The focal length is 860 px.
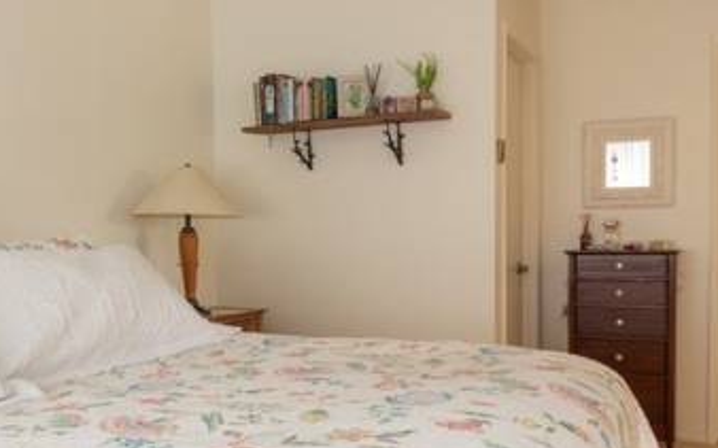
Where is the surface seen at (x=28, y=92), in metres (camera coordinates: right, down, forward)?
(-1.15, -0.46, 2.83)

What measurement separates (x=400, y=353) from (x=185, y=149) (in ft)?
6.38

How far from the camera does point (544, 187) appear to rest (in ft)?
15.2

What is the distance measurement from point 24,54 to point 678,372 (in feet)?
11.0

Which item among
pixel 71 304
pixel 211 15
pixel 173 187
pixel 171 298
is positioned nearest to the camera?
pixel 71 304

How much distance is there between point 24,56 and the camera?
2.81 m

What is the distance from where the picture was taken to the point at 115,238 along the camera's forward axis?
328 cm

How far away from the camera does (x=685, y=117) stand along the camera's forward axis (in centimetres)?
438

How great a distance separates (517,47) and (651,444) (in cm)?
235

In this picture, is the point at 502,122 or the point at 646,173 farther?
the point at 646,173

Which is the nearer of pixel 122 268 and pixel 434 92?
pixel 122 268

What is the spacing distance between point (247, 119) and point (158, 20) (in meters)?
0.66

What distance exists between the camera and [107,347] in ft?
6.53

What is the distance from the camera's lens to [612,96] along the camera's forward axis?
4.49 meters

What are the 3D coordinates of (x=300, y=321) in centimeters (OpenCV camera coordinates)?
(-28, 45, 398)

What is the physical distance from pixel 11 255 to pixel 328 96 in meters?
2.01

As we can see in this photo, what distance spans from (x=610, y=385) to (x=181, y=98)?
2.40 metres

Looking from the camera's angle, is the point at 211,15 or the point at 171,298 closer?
the point at 171,298

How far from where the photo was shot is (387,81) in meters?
3.78

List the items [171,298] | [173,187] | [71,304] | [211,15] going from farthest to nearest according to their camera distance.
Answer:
[211,15]
[173,187]
[171,298]
[71,304]

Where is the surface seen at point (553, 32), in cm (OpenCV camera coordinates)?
(93, -95, 458)

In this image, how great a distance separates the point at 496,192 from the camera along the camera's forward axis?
3657 mm

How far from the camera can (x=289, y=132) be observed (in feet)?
12.8
